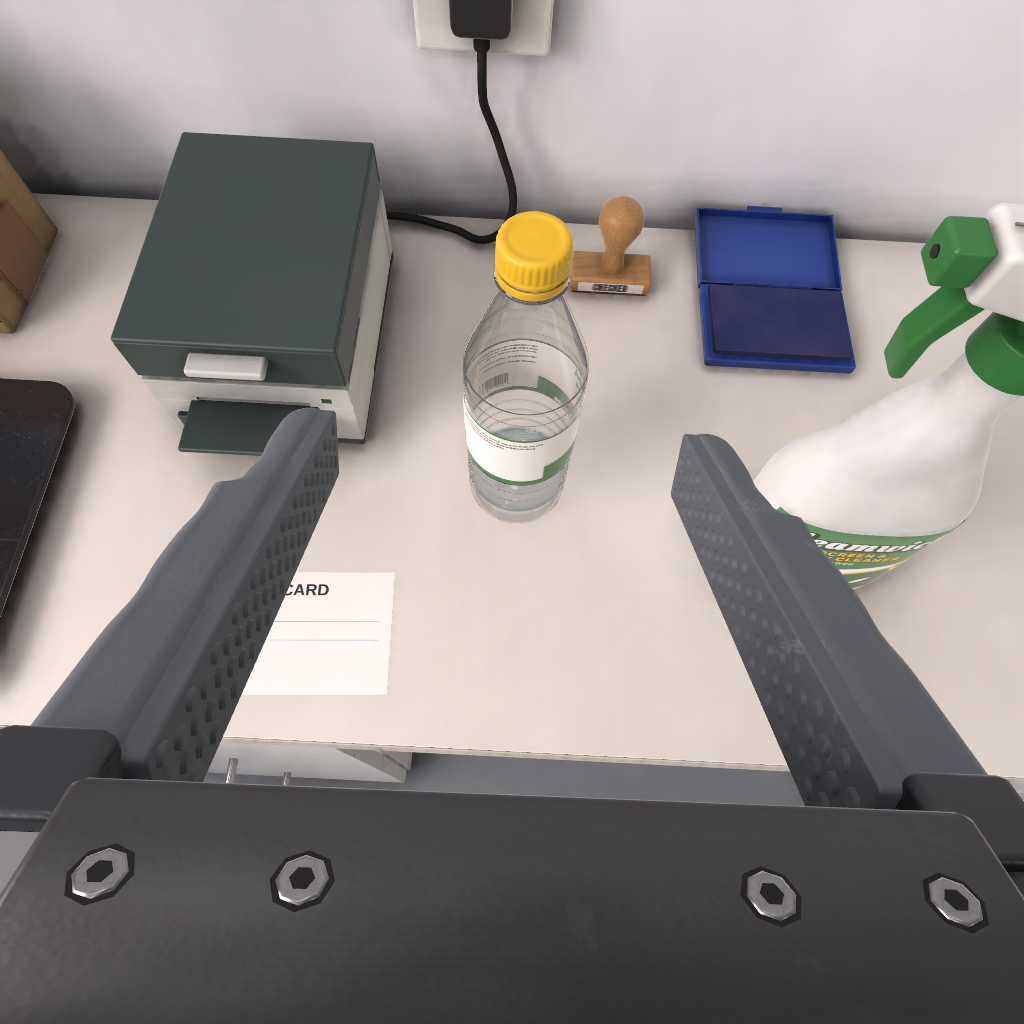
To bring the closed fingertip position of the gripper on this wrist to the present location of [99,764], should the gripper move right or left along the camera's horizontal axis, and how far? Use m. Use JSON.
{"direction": "left", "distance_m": 0.041}

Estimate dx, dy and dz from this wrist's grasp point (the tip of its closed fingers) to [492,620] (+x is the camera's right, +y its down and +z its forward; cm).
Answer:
(-1.1, 8.1, 26.6)

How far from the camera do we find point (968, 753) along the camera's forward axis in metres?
0.084

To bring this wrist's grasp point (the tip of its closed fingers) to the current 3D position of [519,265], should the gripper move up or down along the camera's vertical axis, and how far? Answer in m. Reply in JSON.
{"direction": "up", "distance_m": 0.082}

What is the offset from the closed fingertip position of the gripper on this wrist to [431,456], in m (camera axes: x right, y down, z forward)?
(-0.055, -0.024, 0.312)

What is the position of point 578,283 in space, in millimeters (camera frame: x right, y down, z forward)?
(50, -173, 529)

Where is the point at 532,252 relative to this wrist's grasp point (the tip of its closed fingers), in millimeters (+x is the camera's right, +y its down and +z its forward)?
(9, -87, 105)

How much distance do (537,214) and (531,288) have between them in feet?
0.099

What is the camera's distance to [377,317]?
0.492 m

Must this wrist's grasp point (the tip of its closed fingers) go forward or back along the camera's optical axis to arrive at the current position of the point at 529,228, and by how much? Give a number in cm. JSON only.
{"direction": "forward", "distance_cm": 11.0}

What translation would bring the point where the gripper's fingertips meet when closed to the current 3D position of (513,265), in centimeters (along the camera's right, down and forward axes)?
(0.1, -8.2, 10.4)

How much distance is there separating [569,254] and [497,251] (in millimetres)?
29

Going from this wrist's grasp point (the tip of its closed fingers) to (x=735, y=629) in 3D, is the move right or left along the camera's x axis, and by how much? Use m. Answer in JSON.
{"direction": "right", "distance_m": 0.040}

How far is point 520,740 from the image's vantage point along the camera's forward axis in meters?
0.405

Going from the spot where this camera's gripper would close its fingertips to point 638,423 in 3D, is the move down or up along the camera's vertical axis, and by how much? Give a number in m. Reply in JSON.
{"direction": "up", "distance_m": 0.049}

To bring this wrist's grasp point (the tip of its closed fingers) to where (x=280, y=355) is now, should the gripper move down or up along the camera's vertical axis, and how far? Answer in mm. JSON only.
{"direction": "up", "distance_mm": 73}

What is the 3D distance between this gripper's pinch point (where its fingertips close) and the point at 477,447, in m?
0.220

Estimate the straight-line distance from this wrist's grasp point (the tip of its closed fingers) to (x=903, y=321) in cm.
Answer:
18.0

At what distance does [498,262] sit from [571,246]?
0.097 feet

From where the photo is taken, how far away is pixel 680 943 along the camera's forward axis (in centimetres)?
5.2
